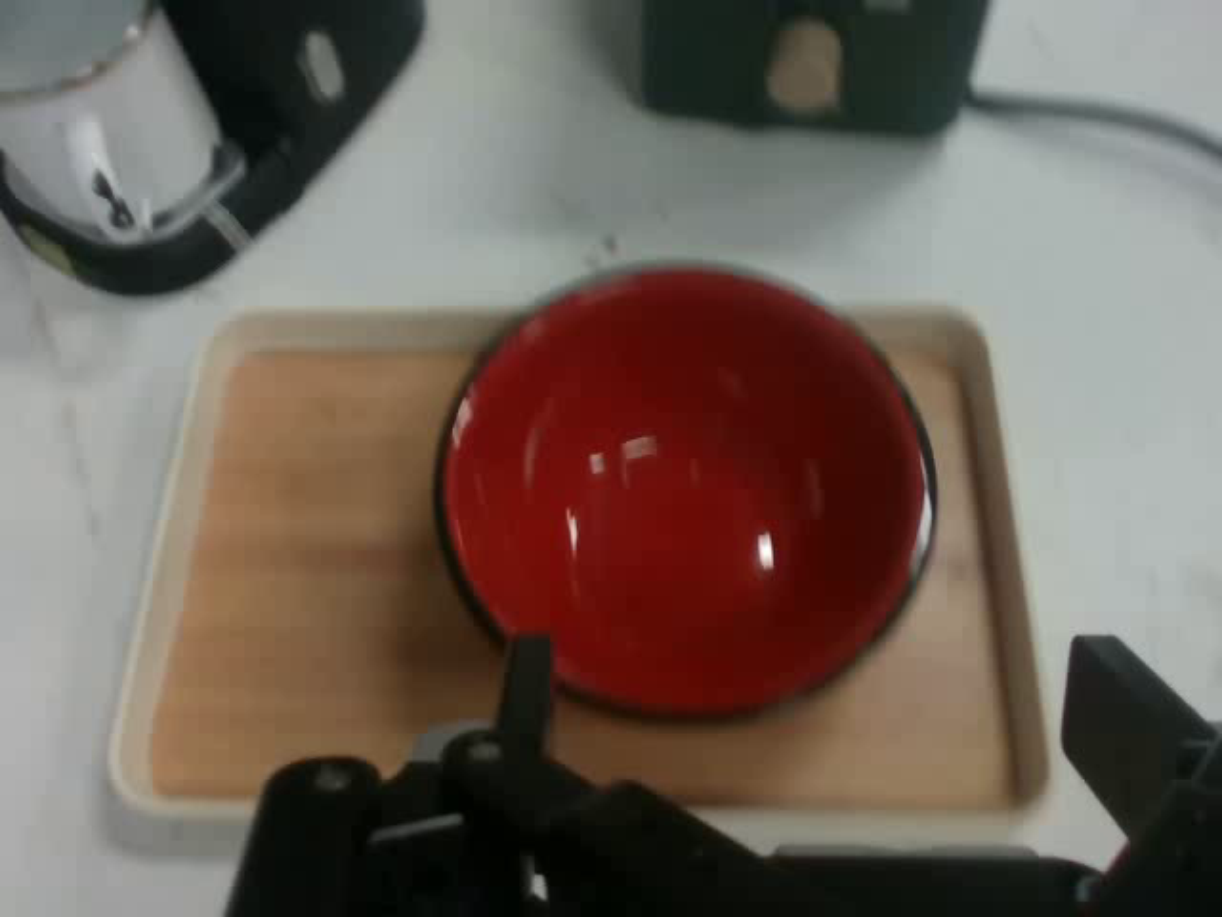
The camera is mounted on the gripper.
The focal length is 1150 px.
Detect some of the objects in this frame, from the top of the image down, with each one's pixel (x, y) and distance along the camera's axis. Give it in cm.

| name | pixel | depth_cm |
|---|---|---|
| black coffee machine | [287, 83] | 44.5 |
| white metal cup | [107, 127] | 40.2 |
| red bowl | [711, 493] | 39.8 |
| wooden tray | [300, 598] | 39.6 |

